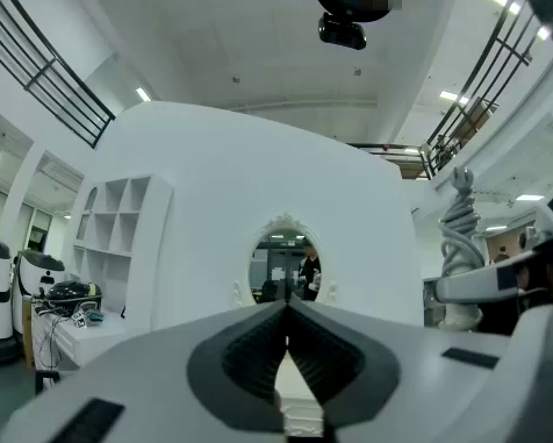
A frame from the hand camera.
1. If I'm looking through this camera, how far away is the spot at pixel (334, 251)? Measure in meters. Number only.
1.060
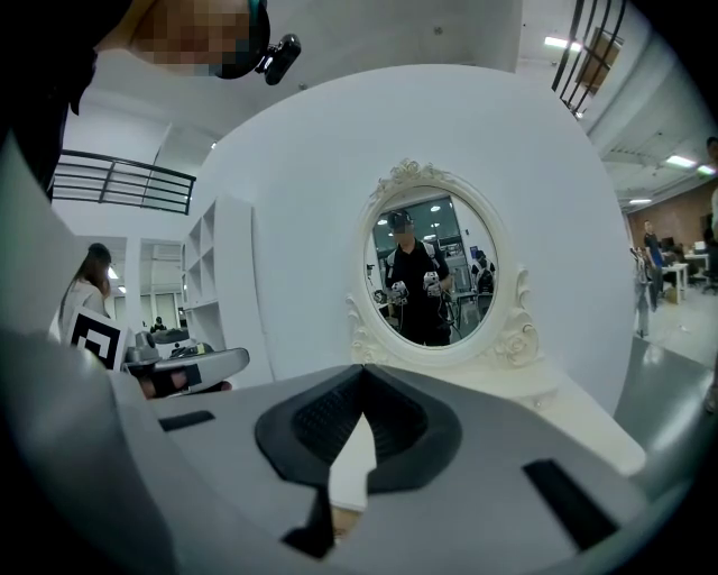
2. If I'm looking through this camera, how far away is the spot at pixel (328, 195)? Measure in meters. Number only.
0.726
